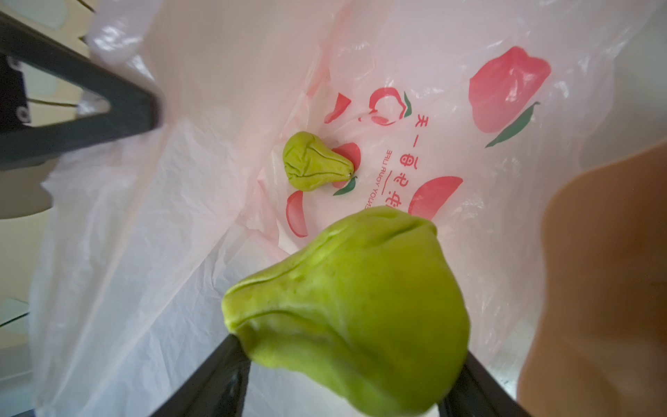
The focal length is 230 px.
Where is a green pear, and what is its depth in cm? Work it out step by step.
Position in the image: (316, 167)
Endpoints: (285, 146), (333, 182)
Size in the image = sqrt((333 - 285)^2 + (182 - 146)^2) = 60 px
Real size: about 6.6 cm
Depth = focal length * real size / size in the image = 230 * 6.6 / 60 = 25.3 cm
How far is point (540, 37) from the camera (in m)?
0.17
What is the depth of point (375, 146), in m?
0.26
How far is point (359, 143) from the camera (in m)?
0.27
